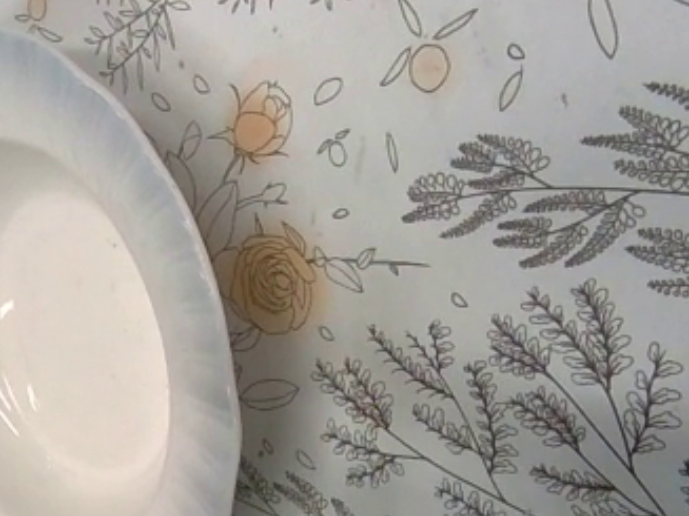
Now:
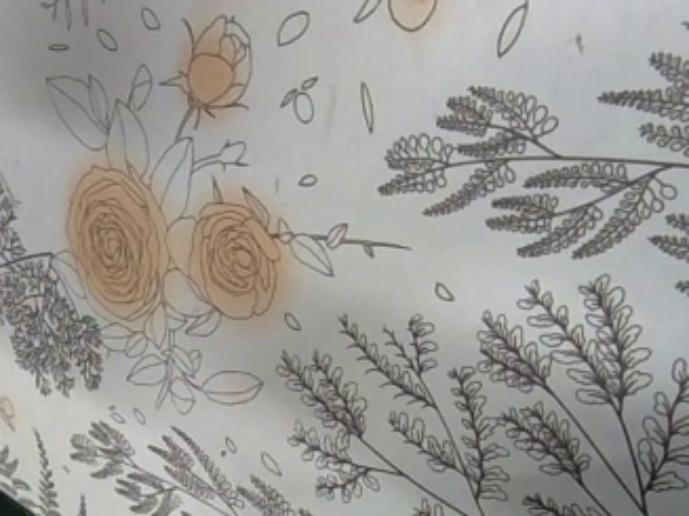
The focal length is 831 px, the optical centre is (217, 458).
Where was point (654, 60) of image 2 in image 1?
[622, 111]
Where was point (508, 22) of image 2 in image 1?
[508, 84]
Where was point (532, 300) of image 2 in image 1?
[532, 302]
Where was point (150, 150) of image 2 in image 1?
[198, 193]
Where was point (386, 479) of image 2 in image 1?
[410, 463]
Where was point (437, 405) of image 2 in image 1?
[454, 396]
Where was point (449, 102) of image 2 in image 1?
[461, 146]
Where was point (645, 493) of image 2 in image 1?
[632, 456]
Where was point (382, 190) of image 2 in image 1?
[405, 219]
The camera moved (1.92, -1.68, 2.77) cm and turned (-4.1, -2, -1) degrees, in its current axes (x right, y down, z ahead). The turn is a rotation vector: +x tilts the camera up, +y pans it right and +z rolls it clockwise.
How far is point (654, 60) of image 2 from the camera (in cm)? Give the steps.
In image 1: (622, 111)
Lens distortion: small
Corrected for the turn = (622, 111) rotated by (4.1, 2, 1) degrees = (680, 40)
Disparity in x = 680 - 654 = 26 px
Pixels from centre = 680 - 217 = 463 px
Depth = (focal length * move right - pixels from centre * move ahead) / disparity = (831 * 1.92 - 463 * 2.77) / 26 = (1595.52 - 1282.51) / 26 = 313.01 / 26 = 12.0 cm
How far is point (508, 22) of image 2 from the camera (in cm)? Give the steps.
In image 1: (508, 84)
Lens distortion: small
Corrected for the turn = (508, 84) rotated by (4.1, 2, 1) degrees = (560, 10)
Disparity in x = 560 - 508 = 52 px
Pixels from centre = 560 - 217 = 343 px
Depth = (focal length * move right - pixels from centre * move ahead) / disparity = (831 * 1.92 - 343 * 2.77) / 52 = (1595.52 - 950.11) / 52 = 645.41 / 52 = 12.4 cm
